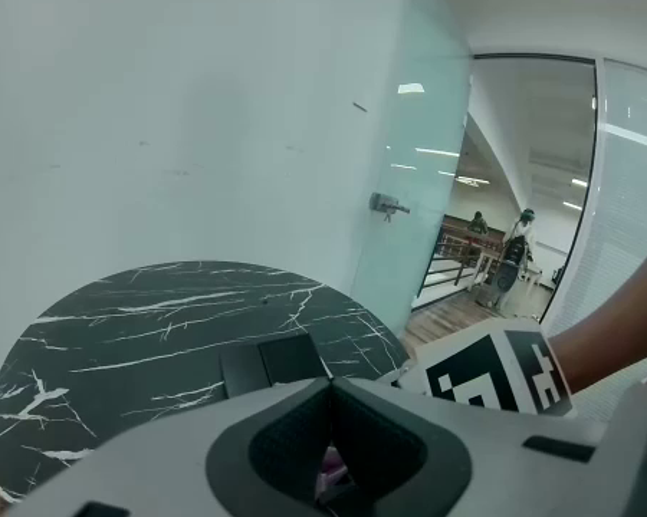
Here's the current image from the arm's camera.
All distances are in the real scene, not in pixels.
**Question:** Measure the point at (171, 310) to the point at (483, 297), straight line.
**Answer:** About 373.8 centimetres.

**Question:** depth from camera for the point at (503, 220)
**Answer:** About 346.9 centimetres.

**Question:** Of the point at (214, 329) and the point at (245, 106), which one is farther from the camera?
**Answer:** The point at (245, 106).

